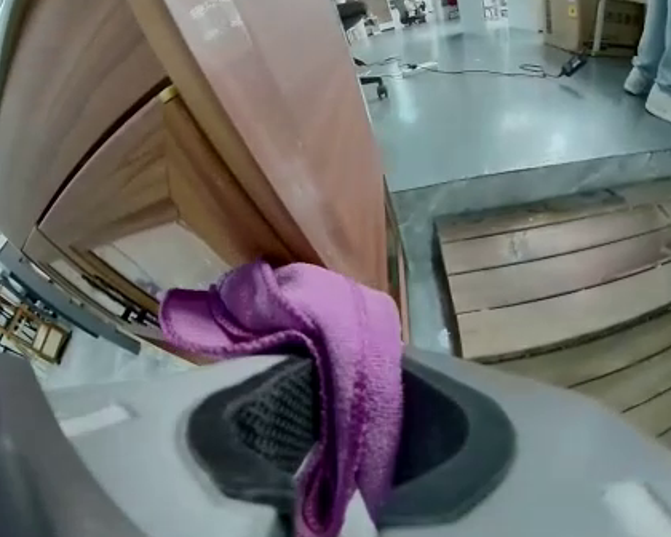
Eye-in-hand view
Prompt: Q: distance between the spot at (288, 409) and the purple cloth at (331, 344)? Tell me briefly.
Response: 1.2 in

Prompt: Q: distance between the spot at (401, 109) and the spot at (224, 318)? Tell me briefly.
Response: 41.2 in

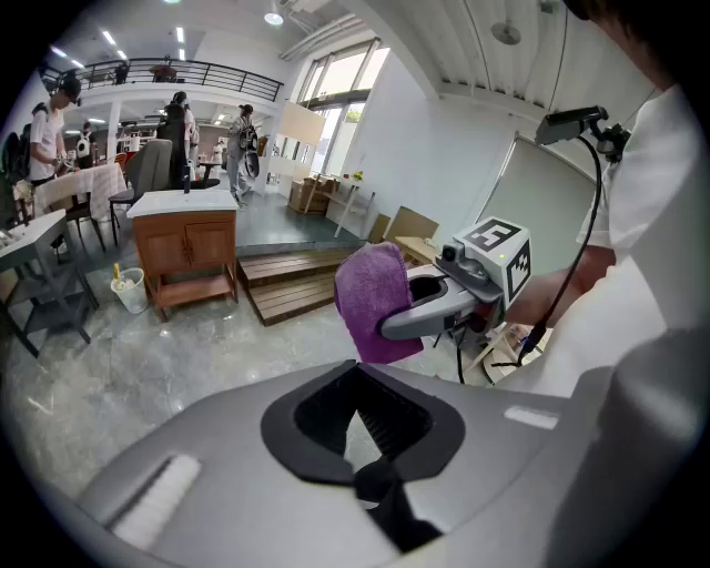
Prompt: Q: distance between the spot at (355, 153) and the spot at (457, 205)? Tell me briefly.
Response: 80.9 in

Prompt: Q: distance between the spot at (247, 342) and the spot at (245, 232)? Tell me briefly.
Response: 46.8 in

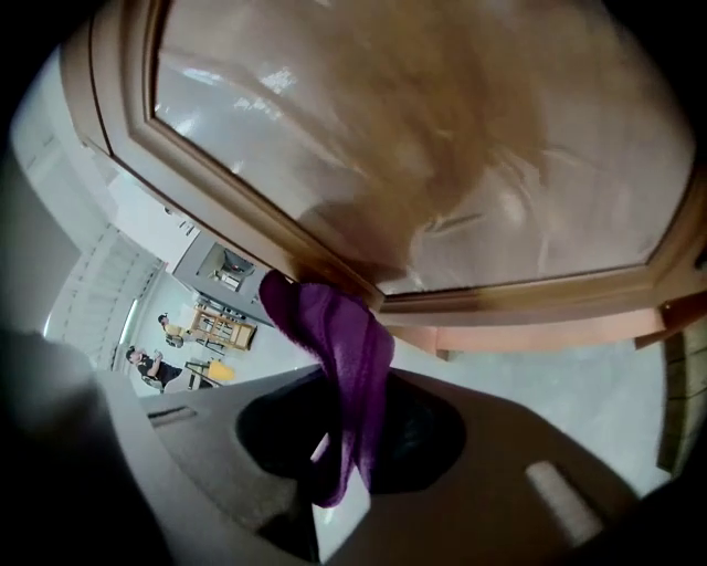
Prompt: Q: distance between the spot at (409, 356) and the purple cloth at (346, 364)? Tell me briefly.
Response: 22.7 in

Prompt: Q: distance between the spot at (261, 354) and the spot at (273, 358)? Tell me briefly.
Response: 12.2 in

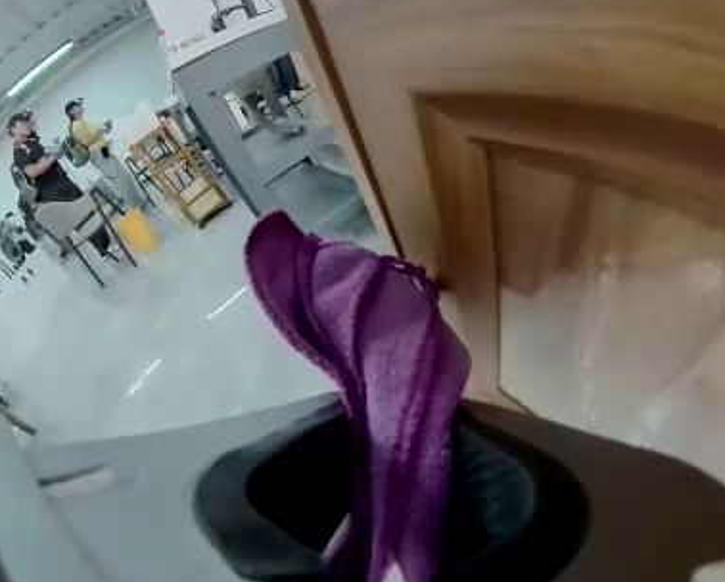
Prompt: Q: distance between the spot at (505, 177) and the spot at (300, 408)? Tell me briefly.
Response: 3.9 in

Prompt: Q: distance between the spot at (424, 50) and the purple cloth at (378, 346)? Tell me briefly.
Response: 3.6 in

